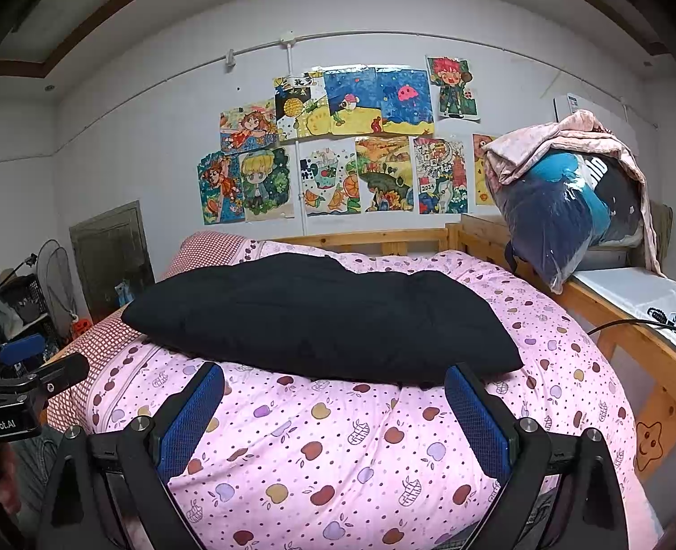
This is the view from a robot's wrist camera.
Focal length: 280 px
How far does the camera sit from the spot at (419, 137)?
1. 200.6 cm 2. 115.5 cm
2.
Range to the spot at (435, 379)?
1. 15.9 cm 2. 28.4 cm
2.
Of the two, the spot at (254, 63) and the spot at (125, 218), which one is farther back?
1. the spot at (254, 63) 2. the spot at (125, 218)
2.
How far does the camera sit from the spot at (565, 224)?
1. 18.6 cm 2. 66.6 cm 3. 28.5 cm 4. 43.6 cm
4.
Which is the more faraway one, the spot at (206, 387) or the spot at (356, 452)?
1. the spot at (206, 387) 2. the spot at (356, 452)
2.
